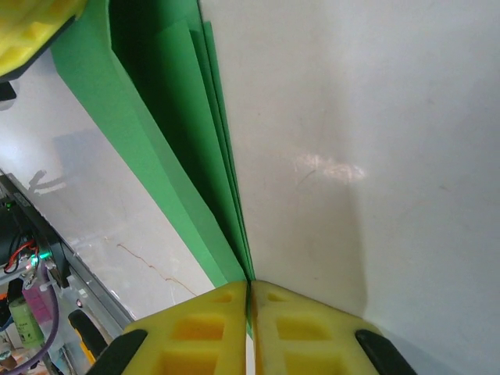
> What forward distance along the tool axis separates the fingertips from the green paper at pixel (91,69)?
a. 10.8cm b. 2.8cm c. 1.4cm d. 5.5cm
d.
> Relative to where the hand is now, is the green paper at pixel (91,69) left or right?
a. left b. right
a.
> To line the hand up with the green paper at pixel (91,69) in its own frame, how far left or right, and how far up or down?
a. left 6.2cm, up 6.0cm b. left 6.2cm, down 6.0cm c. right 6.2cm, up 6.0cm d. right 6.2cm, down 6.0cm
a.
